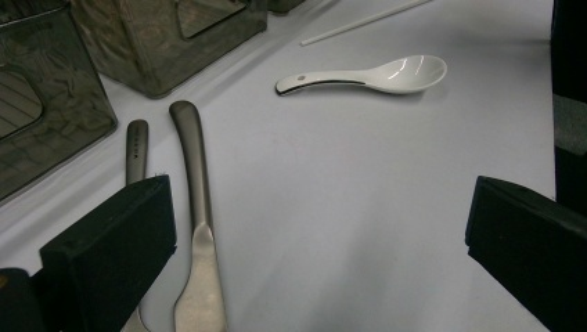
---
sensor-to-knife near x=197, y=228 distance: 16 centimetres.
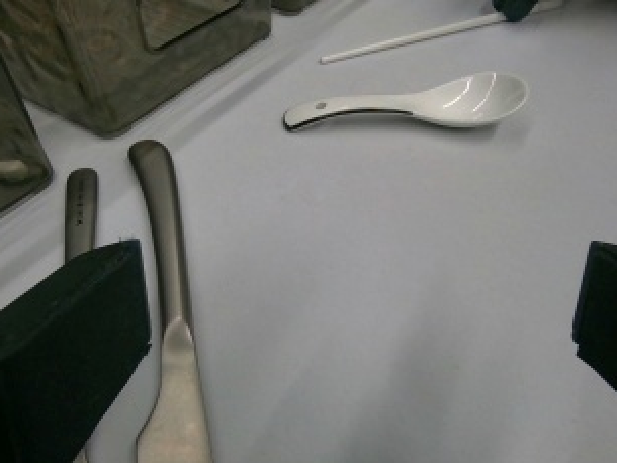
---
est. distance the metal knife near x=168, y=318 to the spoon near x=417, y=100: 18 centimetres.
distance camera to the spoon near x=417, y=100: 25 centimetres.
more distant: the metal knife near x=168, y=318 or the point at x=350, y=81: The point at x=350, y=81.
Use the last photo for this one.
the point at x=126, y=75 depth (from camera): 21 centimetres.
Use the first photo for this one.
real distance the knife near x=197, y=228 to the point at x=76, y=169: 9 centimetres.
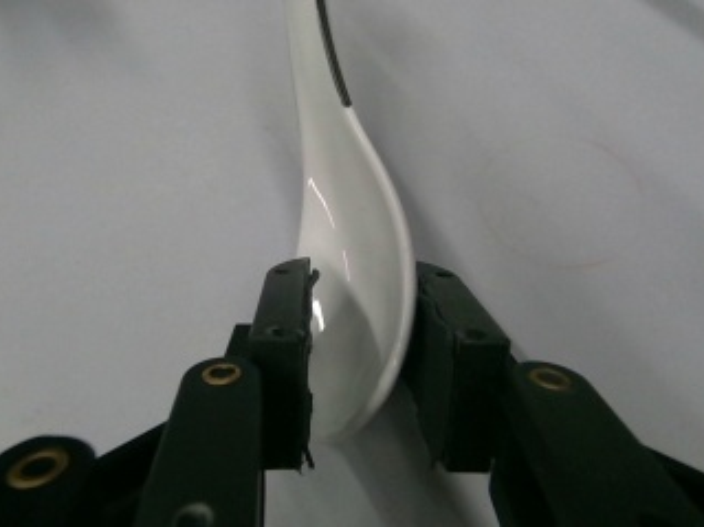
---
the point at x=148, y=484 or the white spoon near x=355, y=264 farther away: The white spoon near x=355, y=264.
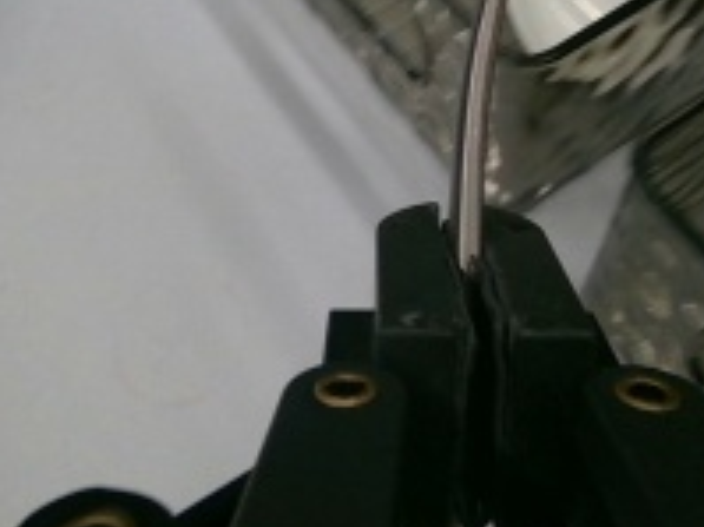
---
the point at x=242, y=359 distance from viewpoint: 22 centimetres.
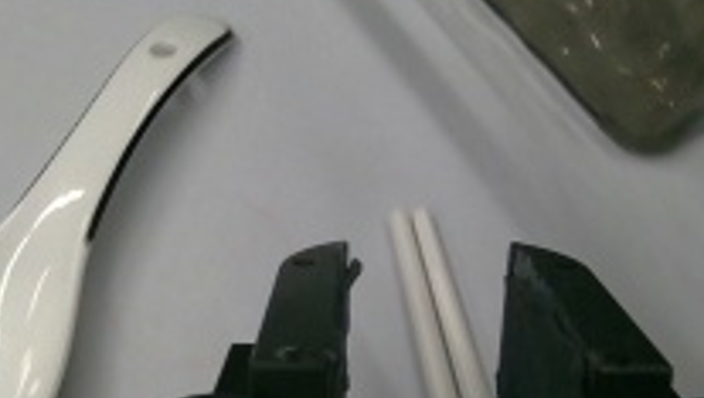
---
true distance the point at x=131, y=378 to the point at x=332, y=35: 10 centimetres.
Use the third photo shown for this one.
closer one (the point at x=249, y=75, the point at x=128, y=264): The point at x=128, y=264.
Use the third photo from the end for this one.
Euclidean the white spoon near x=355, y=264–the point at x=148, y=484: 6 centimetres.
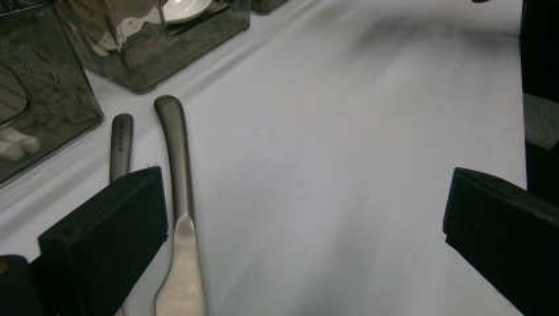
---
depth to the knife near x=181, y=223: 15 centimetres.
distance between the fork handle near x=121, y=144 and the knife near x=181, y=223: 7 centimetres.
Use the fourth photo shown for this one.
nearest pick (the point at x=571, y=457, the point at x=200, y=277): The point at x=571, y=457.
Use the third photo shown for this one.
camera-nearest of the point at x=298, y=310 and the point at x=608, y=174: The point at x=298, y=310.
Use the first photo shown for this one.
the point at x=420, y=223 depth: 17 centimetres.
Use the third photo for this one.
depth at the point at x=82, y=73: 16 centimetres.
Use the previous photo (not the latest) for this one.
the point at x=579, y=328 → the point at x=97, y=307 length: 10 centimetres.
